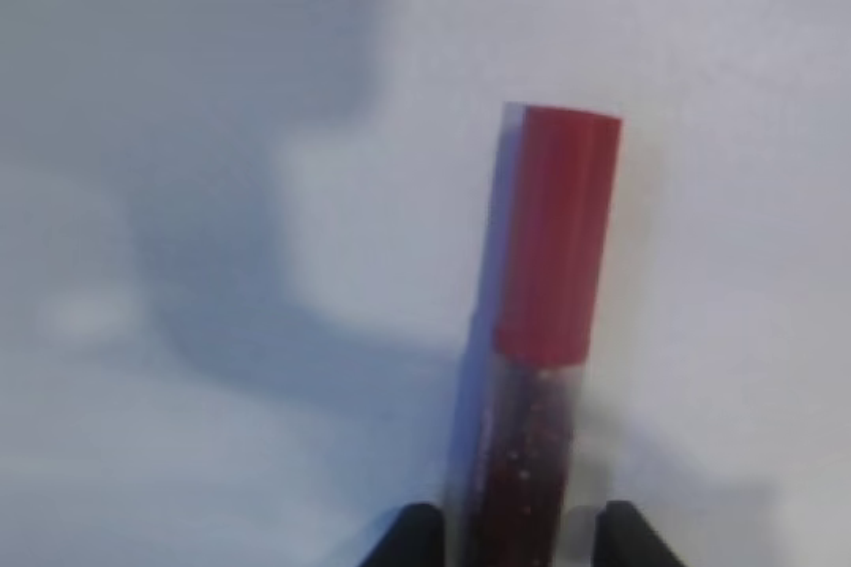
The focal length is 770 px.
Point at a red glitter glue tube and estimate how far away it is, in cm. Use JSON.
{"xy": [566, 146], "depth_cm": 9.5}
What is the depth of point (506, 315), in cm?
10.2
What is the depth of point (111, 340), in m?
0.108
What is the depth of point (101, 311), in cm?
10.6
